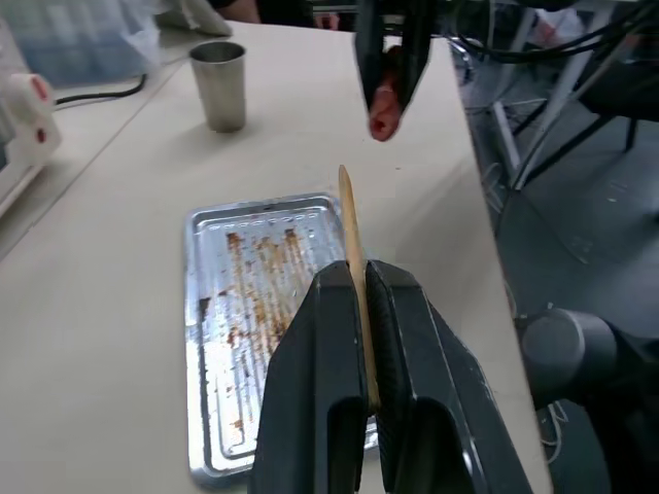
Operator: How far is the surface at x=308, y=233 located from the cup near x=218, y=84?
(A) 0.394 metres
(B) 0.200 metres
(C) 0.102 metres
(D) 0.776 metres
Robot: B
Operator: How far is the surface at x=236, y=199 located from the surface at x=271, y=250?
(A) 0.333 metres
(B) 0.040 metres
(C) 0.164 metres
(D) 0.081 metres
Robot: D
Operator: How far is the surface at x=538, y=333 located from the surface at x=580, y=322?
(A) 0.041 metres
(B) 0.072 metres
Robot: A
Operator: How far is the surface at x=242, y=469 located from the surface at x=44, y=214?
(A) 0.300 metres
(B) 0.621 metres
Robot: A
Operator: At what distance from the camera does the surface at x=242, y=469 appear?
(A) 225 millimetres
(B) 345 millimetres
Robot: A
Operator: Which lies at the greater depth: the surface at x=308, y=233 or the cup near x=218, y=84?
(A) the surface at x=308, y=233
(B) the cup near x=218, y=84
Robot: B
